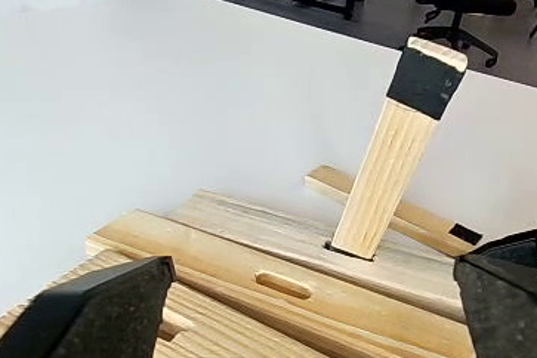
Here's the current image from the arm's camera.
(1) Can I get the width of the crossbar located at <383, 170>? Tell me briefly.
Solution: Around 0.027 m across.
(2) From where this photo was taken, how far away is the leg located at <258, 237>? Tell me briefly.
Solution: Around 0.278 m.
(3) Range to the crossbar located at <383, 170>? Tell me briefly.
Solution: Roughly 0.237 m.
